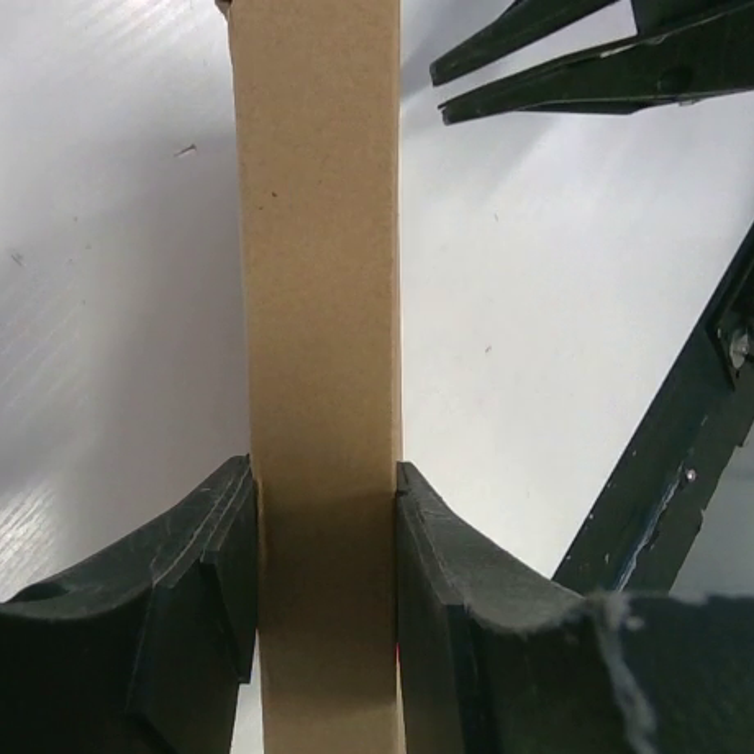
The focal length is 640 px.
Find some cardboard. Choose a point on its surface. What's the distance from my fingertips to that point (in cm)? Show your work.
Where the fingertips would meet: at (328, 469), depth ≈ 15.0 cm
Cardboard: at (317, 64), depth ≈ 10.1 cm
Ahead = object depth - fingertip depth = 10.1 - 15.0 = -4.9 cm
Right of the fingertips ≈ 0.0 cm
Down from the fingertips ≈ -6.9 cm
Distance = sqrt(ahead^2 + right^2 + down^2) = sqrt((-4.9)^2 + 0.0^2 + (-6.9)^2) = 8.5 cm
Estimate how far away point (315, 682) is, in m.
0.13
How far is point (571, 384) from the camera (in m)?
0.36
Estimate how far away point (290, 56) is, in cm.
10.1
